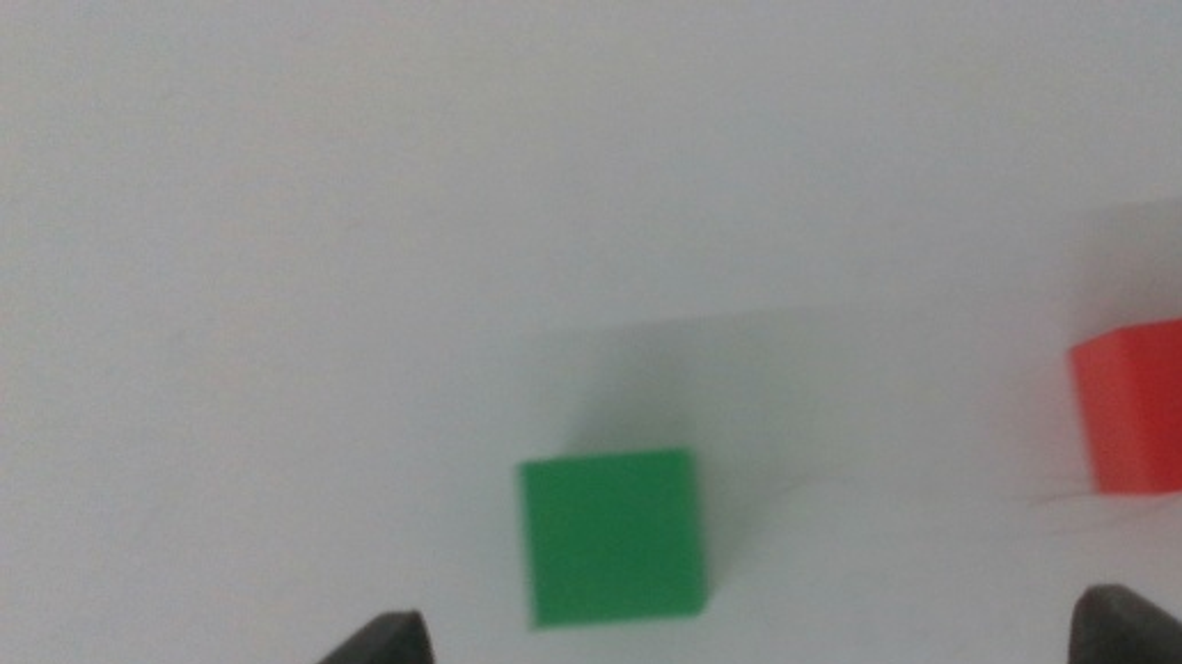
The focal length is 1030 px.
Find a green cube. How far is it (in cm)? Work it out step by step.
Location: (612, 539)
Edges: (528, 545), (697, 530)
Apparent size = sqrt((697 - 528)**2 + (545 - 530)**2) = 170 px
Real size ~ 4.8 cm
Depth = focal length * real size / apparent size = 1030 * 4.8 / 170 = 29.1 cm
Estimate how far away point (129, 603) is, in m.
0.348
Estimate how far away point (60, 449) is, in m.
0.353
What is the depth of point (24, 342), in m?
0.357
